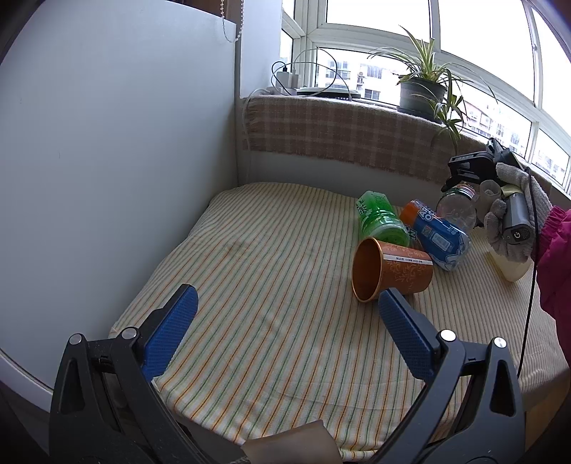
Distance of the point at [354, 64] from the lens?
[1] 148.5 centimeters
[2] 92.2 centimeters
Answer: 2
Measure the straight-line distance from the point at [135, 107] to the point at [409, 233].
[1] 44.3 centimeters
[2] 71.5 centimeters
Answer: 1
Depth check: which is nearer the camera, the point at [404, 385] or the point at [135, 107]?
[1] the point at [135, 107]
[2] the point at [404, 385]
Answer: 2
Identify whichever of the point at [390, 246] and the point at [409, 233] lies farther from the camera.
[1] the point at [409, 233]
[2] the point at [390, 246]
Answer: 1
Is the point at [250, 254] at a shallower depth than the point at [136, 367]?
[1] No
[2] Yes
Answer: 1
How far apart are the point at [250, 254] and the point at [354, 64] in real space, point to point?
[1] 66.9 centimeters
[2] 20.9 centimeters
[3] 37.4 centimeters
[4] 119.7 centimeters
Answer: 4
